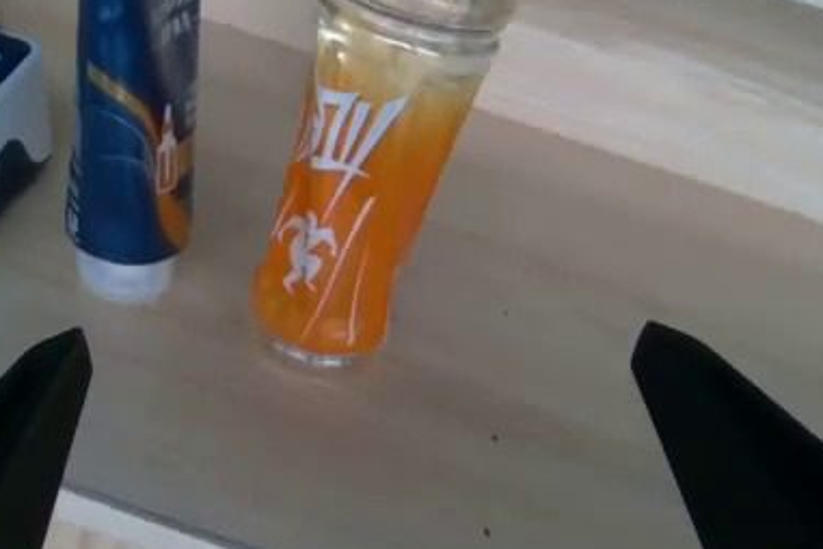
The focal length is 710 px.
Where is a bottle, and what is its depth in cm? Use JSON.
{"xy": [137, 22], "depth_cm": 23.6}
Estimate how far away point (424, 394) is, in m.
0.333
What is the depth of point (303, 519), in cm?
27.1
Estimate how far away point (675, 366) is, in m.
0.109
